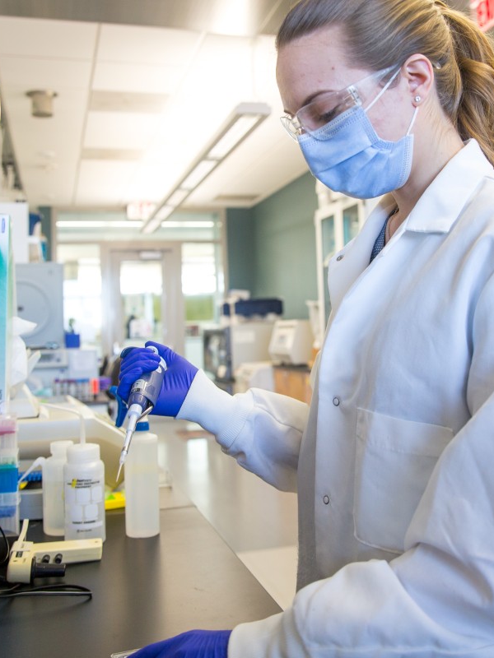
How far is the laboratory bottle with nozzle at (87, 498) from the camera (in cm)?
122.3
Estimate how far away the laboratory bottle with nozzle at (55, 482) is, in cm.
131.2
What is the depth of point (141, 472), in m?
1.27
